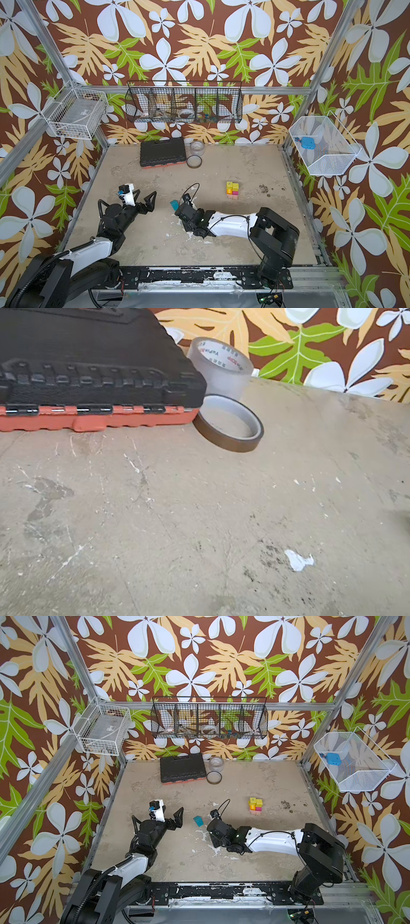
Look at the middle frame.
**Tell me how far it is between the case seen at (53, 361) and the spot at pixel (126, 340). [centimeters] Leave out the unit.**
10.9

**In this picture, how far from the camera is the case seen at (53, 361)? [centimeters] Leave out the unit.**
31.3

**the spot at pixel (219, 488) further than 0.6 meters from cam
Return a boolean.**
False

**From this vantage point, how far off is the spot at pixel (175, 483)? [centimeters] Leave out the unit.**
35.1

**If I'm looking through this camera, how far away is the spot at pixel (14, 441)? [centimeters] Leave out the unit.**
31.0

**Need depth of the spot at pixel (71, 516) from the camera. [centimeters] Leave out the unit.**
28.0

